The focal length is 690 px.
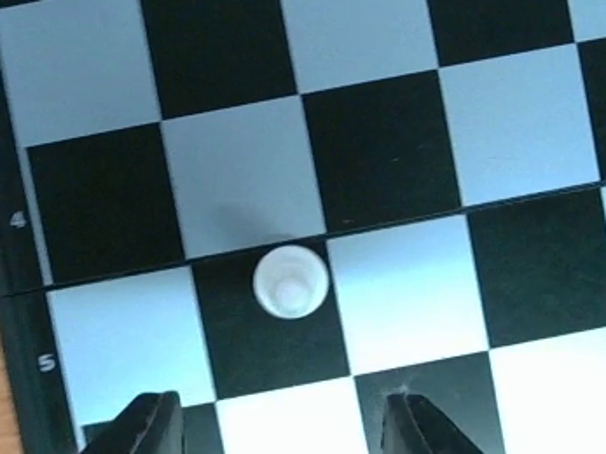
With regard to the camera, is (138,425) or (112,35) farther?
(112,35)

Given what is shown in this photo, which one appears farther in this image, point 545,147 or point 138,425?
point 545,147

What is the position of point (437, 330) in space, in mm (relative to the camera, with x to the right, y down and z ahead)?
(30, 23, 157)

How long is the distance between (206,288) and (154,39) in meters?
0.057

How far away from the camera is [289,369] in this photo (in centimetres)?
15.7

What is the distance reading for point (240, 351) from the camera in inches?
6.15

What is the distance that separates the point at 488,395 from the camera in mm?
159

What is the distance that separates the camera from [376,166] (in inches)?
6.05

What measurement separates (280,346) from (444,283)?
0.130 ft

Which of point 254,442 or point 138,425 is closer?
point 138,425

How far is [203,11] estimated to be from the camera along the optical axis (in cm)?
15.0

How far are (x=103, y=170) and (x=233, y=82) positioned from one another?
35mm

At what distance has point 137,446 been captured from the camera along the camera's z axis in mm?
78

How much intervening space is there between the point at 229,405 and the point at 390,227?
0.054m

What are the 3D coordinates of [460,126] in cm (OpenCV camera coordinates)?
(3.5, -2.3, 15.4)

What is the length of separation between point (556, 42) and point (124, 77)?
97 millimetres

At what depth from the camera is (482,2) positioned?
151 millimetres

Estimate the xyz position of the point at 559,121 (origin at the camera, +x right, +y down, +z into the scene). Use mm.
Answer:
(58, -24, 154)

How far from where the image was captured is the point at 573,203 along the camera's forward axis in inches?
6.14

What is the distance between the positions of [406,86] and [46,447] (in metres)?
0.116

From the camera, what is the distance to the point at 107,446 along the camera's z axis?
0.251ft
